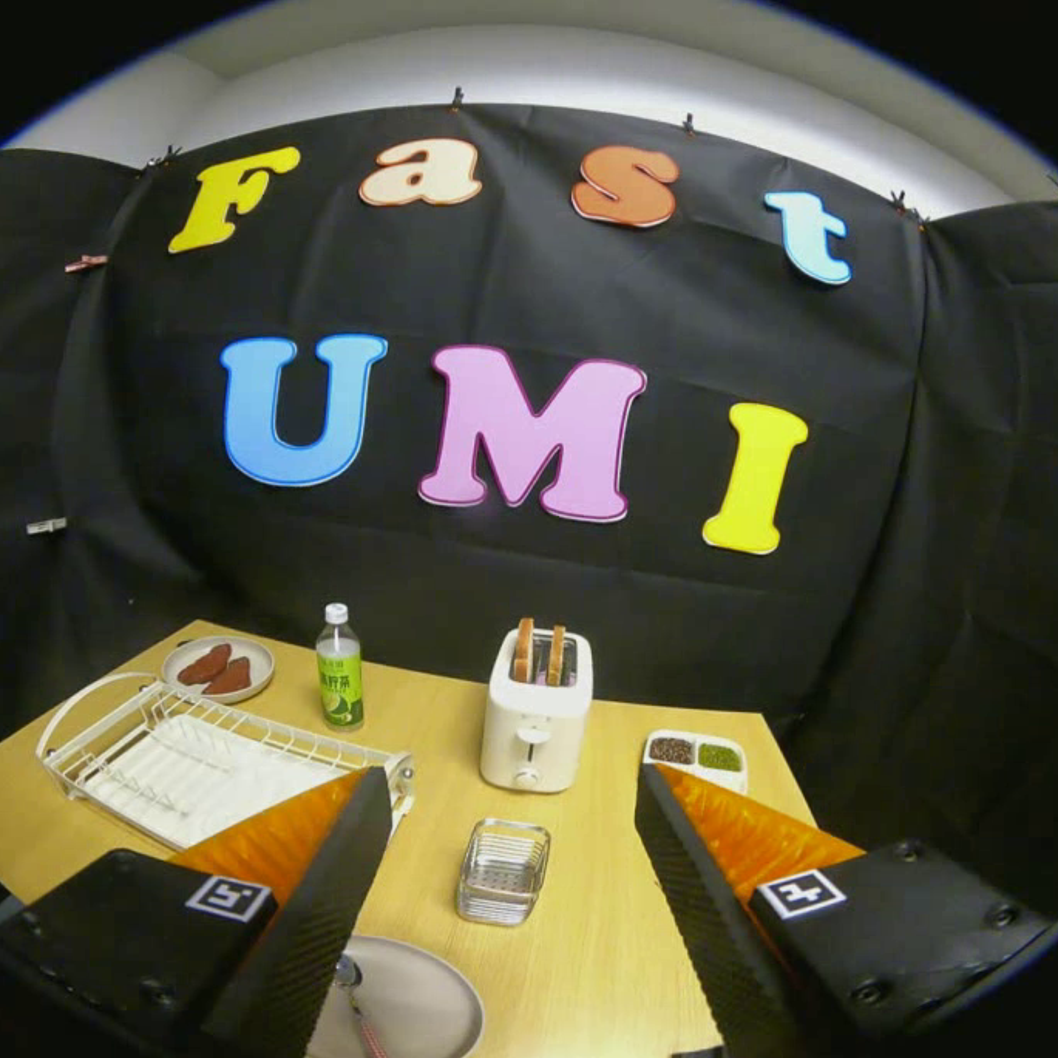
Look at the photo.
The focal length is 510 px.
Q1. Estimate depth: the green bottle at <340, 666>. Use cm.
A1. 60.1 centimeters.

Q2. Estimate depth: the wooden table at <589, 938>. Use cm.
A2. 34.6 centimeters.

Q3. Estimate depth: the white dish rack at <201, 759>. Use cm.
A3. 50.9 centimeters.

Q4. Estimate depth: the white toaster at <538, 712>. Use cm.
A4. 52.1 centimeters.

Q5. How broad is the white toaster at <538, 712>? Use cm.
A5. 11.0 centimeters.

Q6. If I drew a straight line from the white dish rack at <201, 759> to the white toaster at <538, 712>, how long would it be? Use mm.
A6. 439 millimeters.

